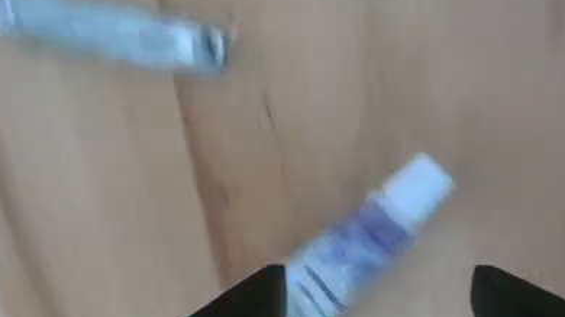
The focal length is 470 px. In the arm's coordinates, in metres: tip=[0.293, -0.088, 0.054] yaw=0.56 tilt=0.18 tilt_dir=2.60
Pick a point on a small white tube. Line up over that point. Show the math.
Small white tube: pixel (338, 264)
Where the gripper would land: (383, 235)
Error right in the image: about -0.015 m
Error up in the image: about -0.009 m
Image right, in the arm's axes = (cos(yaw), sin(yaw)) = (cos(0.56), sin(0.56)) = (0.847, 0.531)
Image up, in the arm's axes = (-sin(yaw), cos(yaw)) = (-0.531, 0.847)
Move = error right * image right + error up * image up = -0.015 * (0.847, 0.531) + (-0.009) * (-0.531, 0.847) = (-0.008, -0.016) m
New position = tip + move = (0.293, -0.088) + (-0.008, -0.016) = (0.285, -0.104) m
Length of the move = sqrt((-0.008)^2 + (-0.016)^2) = 0.018 m
Lined up to begin with (within 0.02 m)? 0.018 < 0.02, so yes
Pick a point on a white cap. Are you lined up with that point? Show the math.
White cap: pixel (417, 187)
Where the gripper would land: (383, 235)
Error right in the image: about 0.013 m
Error up in the image: about 0.015 m
Image right, in the arm's axes = (cos(yaw), sin(yaw)) = (cos(0.56), sin(0.56)) = (0.847, 0.531)
Image up, in the arm's axes = (-sin(yaw), cos(yaw)) = (-0.531, 0.847)
Move = error right * image right + error up * image up = 0.013 * (0.847, 0.531) + 0.015 * (-0.531, 0.847) = (0.003, 0.020) m
New position = tip + move = (0.293, -0.088) + (0.003, 0.020) = (0.296, -0.068) m
Length of the move = sqrt(0.003^2 + 0.020^2) = 0.02022 m
Lined up (within 0.02 m)? 0.02022 >= 0.02, so no
